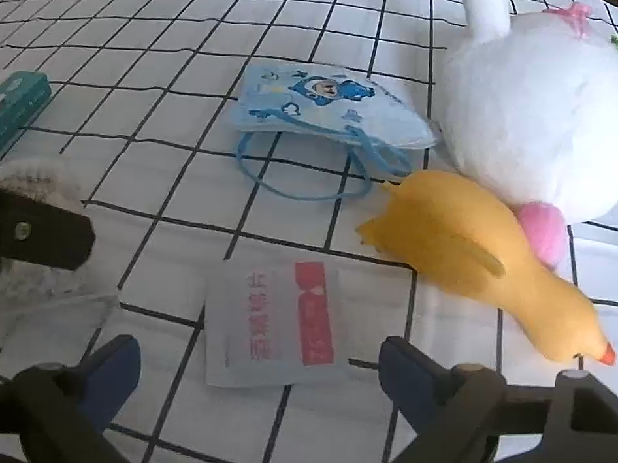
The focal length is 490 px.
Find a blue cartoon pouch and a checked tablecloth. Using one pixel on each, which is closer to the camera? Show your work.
Blue cartoon pouch: pixel (325, 106), depth ≈ 24.8 cm
Checked tablecloth: pixel (141, 1), depth ≈ 37.2 cm
Depths: 24.8 < 37.2
Closer: blue cartoon pouch
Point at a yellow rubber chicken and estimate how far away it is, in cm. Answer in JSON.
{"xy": [481, 256], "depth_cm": 16.0}
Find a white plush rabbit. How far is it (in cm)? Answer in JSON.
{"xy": [541, 111], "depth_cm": 16.2}
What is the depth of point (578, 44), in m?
0.15
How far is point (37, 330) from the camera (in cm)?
18.0
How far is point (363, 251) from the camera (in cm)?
20.0
